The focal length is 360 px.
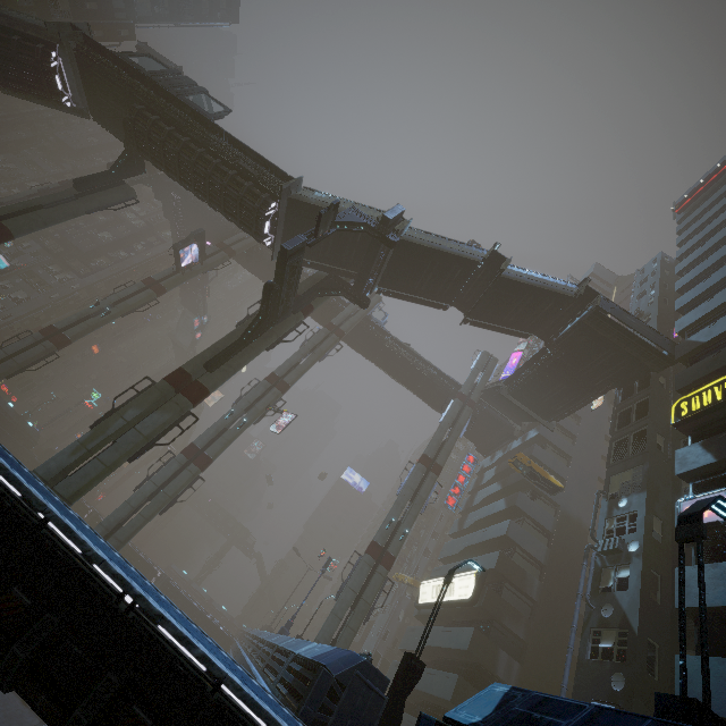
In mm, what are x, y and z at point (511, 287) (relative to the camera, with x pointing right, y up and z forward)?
(10055, 5124, 24656)

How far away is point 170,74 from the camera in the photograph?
81.8ft

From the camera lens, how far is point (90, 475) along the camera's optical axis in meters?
15.4

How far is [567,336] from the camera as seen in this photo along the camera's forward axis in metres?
26.8

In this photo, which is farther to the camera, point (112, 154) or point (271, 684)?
point (112, 154)

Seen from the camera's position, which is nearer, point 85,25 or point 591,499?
point 85,25

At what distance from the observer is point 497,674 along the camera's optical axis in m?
24.4

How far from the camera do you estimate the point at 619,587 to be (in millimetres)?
17141

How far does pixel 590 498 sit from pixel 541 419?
10.1m

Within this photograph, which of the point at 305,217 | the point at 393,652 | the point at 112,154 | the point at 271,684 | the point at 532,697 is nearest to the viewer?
the point at 532,697

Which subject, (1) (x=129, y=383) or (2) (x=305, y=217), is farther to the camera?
(1) (x=129, y=383)

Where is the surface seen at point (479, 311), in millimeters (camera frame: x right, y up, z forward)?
(8513, 3779, 26578)

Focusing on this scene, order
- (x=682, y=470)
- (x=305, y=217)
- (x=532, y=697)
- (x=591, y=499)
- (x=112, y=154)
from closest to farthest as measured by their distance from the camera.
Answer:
(x=532, y=697)
(x=682, y=470)
(x=305, y=217)
(x=591, y=499)
(x=112, y=154)

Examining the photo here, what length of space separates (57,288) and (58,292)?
706 millimetres

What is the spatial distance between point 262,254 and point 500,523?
127ft

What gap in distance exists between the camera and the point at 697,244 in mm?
29844

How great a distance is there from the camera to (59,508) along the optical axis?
725cm

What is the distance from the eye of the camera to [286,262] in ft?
61.0

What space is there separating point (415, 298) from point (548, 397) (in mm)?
14684

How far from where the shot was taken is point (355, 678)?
10.3m

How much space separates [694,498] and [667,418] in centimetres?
1084

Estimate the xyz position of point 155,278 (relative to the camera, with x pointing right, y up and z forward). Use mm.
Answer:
(-20068, 8192, 35188)

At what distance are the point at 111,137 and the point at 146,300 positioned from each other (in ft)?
209
